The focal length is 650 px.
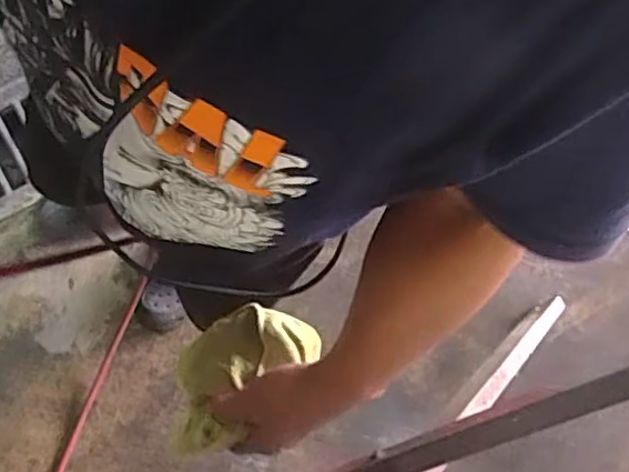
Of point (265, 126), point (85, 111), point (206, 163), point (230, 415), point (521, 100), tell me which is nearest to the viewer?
point (521, 100)

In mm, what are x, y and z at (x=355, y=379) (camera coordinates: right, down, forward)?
(26, 103, 501)

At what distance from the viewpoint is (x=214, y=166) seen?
0.323 m

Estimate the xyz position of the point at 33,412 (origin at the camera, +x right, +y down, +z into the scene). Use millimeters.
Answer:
(-557, 348, 1260)

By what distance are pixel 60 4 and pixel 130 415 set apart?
3.722 ft

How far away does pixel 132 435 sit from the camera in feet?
4.213

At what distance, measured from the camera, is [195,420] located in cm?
60.5

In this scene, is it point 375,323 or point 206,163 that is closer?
point 206,163

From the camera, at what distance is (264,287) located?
0.657 m

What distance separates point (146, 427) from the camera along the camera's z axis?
1292 millimetres

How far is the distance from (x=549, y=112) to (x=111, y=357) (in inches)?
47.18

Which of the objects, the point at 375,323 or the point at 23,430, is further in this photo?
the point at 23,430

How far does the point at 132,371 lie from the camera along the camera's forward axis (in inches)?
51.18

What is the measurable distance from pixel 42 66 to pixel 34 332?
1.067 m

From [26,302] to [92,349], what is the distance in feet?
0.564

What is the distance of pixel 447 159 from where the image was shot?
27.4 cm

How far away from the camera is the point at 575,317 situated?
4.938ft

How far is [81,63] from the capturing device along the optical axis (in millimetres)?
324

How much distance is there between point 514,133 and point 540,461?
135.4 cm

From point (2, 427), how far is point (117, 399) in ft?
0.750

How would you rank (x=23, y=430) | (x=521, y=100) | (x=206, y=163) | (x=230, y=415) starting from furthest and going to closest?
1. (x=23, y=430)
2. (x=230, y=415)
3. (x=206, y=163)
4. (x=521, y=100)

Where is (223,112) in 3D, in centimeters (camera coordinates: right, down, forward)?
(-4.0, -5.4, 27.9)
